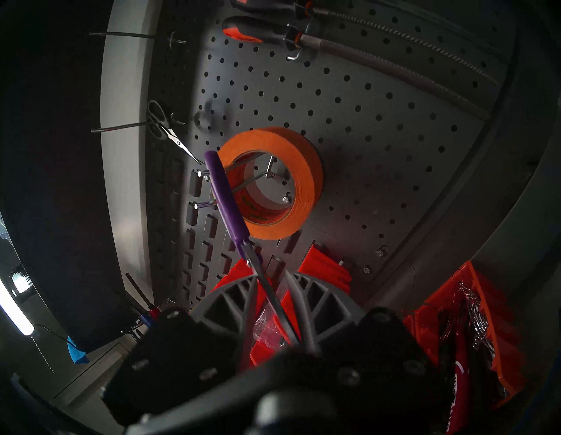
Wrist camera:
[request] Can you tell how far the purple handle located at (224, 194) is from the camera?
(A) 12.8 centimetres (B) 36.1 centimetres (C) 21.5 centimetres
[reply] (A) 12.8 centimetres
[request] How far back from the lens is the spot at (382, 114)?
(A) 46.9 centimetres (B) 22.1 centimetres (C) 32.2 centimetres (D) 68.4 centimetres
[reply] (B) 22.1 centimetres
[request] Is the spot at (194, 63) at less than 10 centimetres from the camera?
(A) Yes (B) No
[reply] (B) No
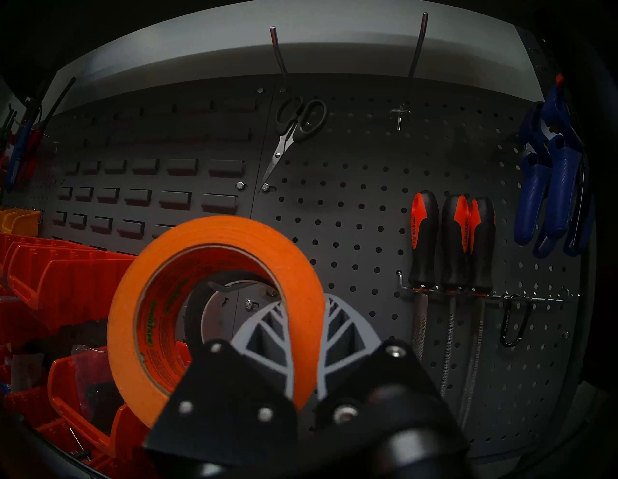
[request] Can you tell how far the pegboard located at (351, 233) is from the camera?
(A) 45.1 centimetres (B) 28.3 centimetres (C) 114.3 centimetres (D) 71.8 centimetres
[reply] (B) 28.3 centimetres
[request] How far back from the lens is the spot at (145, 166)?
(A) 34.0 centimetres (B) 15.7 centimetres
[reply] (A) 34.0 centimetres
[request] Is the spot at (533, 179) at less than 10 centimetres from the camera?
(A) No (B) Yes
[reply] (A) No
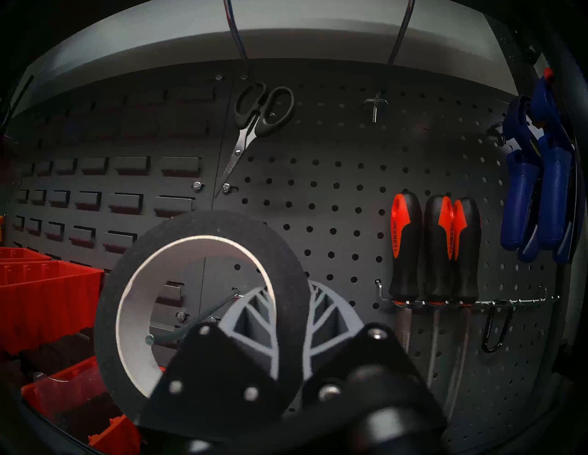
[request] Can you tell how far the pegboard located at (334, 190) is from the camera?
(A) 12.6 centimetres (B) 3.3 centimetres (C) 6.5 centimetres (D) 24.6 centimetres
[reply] (D) 24.6 centimetres
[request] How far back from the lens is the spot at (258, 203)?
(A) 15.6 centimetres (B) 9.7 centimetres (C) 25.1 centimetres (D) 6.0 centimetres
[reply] (C) 25.1 centimetres
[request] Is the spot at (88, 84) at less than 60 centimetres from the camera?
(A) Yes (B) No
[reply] (A) Yes
